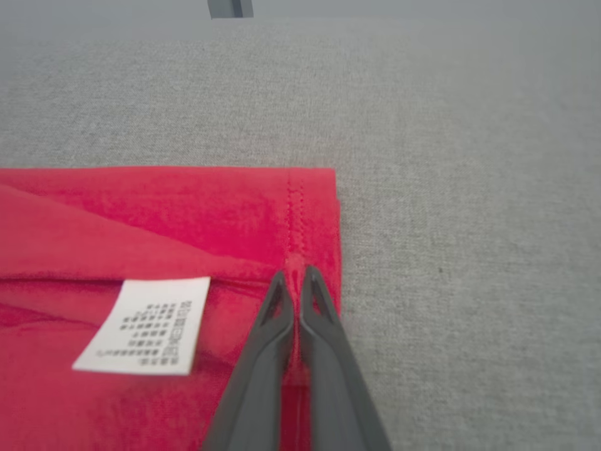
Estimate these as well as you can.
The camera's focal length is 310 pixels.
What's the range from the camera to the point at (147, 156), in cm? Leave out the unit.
14.1
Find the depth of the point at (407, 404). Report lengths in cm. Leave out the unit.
8.5
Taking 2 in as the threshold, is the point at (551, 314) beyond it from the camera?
Yes.
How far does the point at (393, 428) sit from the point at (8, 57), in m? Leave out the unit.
0.330
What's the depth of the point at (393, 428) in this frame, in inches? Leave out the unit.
3.2
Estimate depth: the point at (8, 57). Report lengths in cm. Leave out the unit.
22.1
